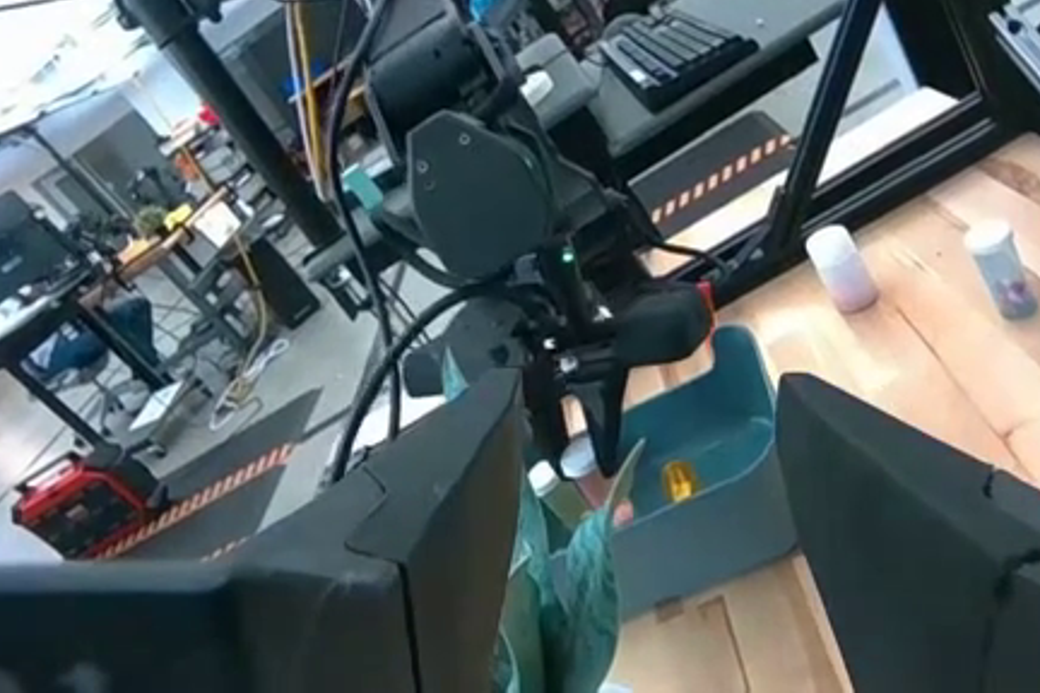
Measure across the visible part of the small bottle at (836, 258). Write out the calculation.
Physical size ≈ 6.5 cm
Endpoints: (821, 228), (861, 308)
Size in pixels = sqrt((861 - 821)^2 + (308 - 228)^2) = 89 px
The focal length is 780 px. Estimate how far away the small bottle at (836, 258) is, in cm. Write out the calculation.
Depth = focal length * physical size / size in pixels = 780 * 6.5 / 89 = 57.0 cm
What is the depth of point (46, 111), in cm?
440.2
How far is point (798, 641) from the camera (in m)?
0.392
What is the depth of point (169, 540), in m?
2.936
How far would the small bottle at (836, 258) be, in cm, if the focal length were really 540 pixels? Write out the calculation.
Depth = focal length * physical size / size in pixels = 540 * 6.5 / 89 = 39.4 cm
